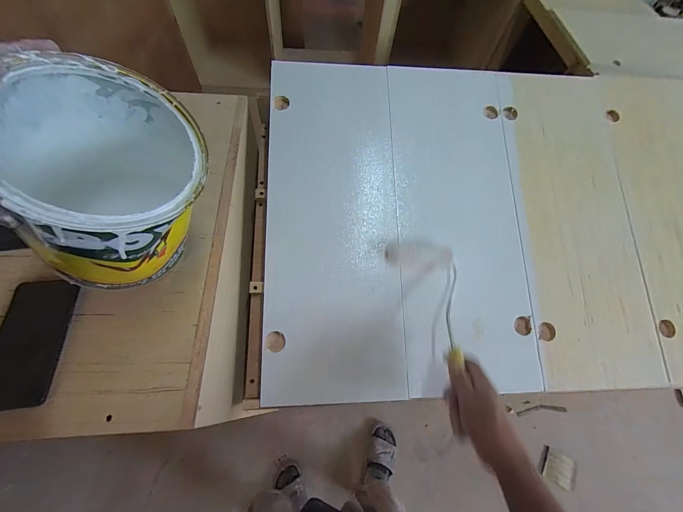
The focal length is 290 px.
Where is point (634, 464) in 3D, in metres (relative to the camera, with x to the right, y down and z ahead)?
(1.274, 0.906, 1.245)

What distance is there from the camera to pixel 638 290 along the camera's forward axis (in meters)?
0.563

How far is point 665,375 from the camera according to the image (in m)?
0.531

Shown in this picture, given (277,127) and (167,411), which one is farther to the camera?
(277,127)

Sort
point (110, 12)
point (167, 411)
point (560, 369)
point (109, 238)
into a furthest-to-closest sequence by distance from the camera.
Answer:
point (110, 12) > point (560, 369) > point (167, 411) > point (109, 238)

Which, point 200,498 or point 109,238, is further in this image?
point 200,498

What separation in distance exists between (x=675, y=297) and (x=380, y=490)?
749mm

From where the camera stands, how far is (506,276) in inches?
22.05

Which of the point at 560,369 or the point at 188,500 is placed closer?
the point at 560,369

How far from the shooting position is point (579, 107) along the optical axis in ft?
2.086

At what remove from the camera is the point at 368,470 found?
110.6cm

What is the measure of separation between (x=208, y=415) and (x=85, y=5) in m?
1.206

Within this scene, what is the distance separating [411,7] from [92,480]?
2.473 metres

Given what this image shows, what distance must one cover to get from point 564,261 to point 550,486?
119.0 centimetres

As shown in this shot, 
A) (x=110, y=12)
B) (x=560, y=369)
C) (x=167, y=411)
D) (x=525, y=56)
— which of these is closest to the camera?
(x=167, y=411)

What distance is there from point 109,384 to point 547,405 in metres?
1.656

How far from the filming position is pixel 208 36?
1.906 meters

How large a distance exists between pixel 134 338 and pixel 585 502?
1.738 meters

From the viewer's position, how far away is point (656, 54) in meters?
1.112

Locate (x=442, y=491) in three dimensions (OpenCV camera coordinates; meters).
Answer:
(0.388, 0.906, 1.100)

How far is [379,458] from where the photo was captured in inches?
43.30

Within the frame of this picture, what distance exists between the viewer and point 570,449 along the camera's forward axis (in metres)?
1.252

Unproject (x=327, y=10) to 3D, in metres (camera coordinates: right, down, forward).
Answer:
(-0.106, -1.888, 2.198)
